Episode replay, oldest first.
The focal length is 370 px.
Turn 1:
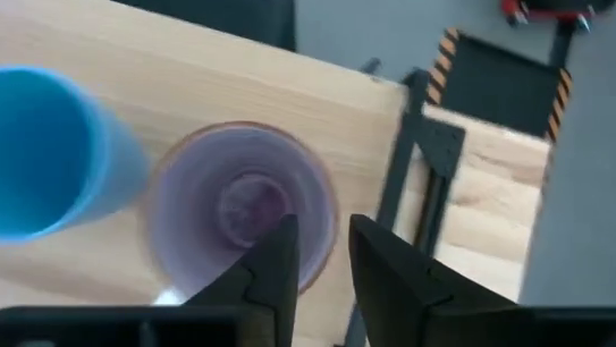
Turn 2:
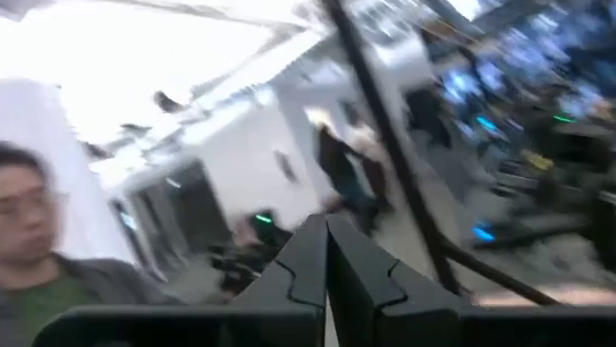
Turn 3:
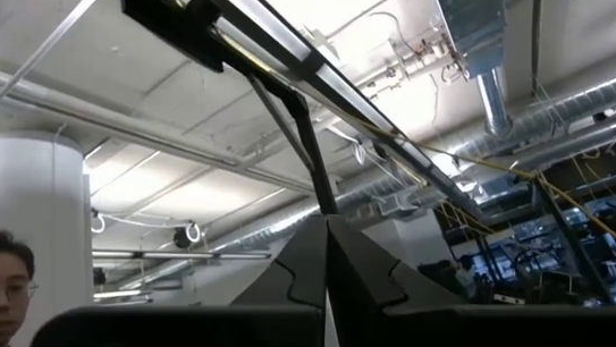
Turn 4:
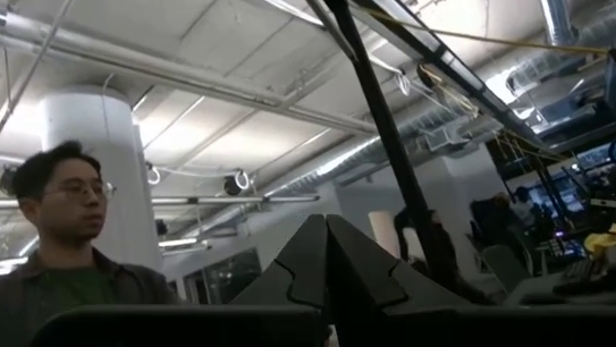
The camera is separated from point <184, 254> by 597 cm.
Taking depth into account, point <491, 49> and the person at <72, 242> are 431 cm apart.
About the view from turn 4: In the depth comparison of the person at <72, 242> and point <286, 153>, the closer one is the person at <72, 242>.
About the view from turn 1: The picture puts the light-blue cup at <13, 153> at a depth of 20 cm.
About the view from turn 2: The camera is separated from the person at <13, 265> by 73 cm.
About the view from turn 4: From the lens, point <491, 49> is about 400 cm away.
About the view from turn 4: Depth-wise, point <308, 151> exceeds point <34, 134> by 225 cm.
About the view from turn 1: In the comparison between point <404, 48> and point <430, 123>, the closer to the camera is point <430, 123>.
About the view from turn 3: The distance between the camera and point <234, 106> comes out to 327 cm.
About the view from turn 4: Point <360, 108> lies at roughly 465 cm from the camera.
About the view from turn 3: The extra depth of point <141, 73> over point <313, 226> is 251 cm.
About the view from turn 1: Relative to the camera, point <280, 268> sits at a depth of 7 cm.
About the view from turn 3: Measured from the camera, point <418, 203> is 557 cm away.
